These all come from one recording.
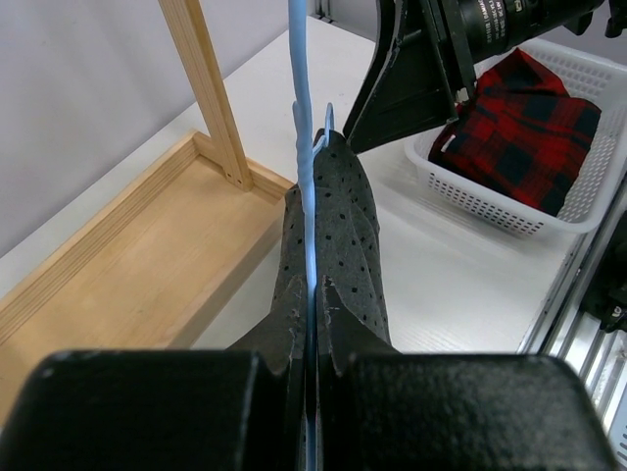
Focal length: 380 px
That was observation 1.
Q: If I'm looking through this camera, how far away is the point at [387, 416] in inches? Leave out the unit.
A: 1.2
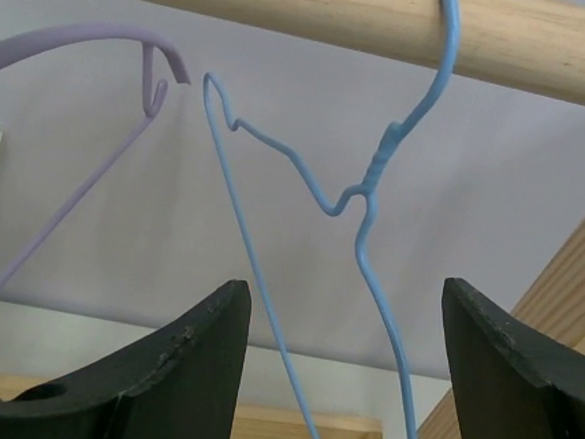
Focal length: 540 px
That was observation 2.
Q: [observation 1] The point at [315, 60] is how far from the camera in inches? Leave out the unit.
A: 31.8
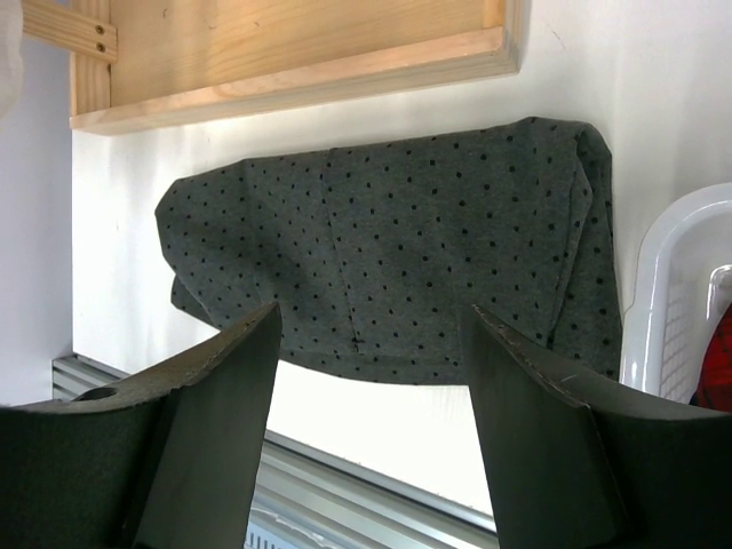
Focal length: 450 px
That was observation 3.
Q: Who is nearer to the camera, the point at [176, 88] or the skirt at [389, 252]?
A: skirt at [389, 252]
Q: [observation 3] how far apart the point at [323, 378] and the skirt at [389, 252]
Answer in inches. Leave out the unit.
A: 6.3
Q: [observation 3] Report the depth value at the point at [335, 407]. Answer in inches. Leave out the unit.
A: 18.4
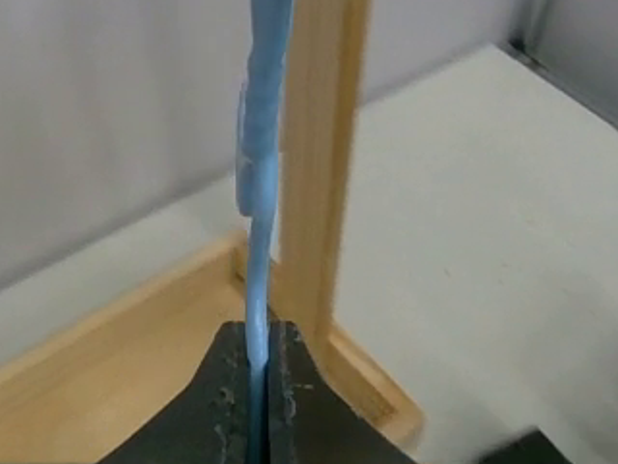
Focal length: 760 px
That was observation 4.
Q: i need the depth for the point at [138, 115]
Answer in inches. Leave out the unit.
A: 25.9
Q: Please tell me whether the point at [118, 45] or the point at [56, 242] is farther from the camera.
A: point at [56, 242]
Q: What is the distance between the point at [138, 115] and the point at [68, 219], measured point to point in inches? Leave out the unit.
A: 4.7
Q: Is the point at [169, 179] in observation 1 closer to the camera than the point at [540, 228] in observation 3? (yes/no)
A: No
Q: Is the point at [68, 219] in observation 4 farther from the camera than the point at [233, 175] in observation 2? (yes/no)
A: Yes
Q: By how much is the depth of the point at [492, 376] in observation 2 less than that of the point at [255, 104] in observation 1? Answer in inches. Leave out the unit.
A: 25.7
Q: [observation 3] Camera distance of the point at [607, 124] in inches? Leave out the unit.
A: 13.1
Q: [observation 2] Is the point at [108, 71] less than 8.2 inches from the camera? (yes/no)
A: No
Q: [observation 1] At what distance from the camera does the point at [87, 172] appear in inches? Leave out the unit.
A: 26.0
